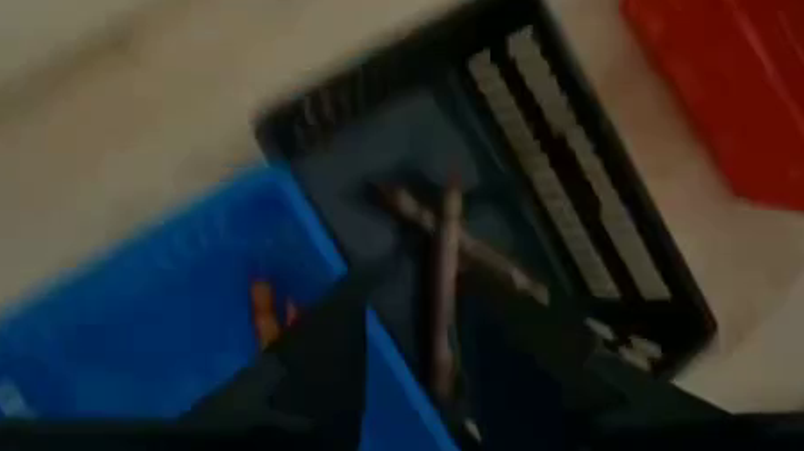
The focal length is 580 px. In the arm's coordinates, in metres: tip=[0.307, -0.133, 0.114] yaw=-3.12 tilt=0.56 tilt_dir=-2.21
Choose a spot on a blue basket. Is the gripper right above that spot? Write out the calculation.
Blue basket: at (131, 339)
Going straight down, the gripper lands at: (296, 272)
Error right in the picture ~ -0.054 m
Error up in the picture ~ -0.024 m
Picture right, in the arm's axes = (cos(yaw), sin(yaw)) = (cos(-3.12), sin(-3.12)) = (-1.000, -0.022)
Picture up, in the arm's axes = (-sin(yaw), cos(yaw)) = (0.022, -1.000)
Move = error right * picture right + error up * picture up = -0.054 * (-1.000, -0.022) + (-0.024) * (0.022, -1.000) = (0.053, 0.025) m
Target = tip + move = (0.307, -0.133) + (0.053, 0.025) = (0.360, -0.108) m
Distance to move = sqrt(0.053**2 + 0.025**2) = 0.059 m
Lined up (within 0.02 m)? 0.059 >= 0.02, so no
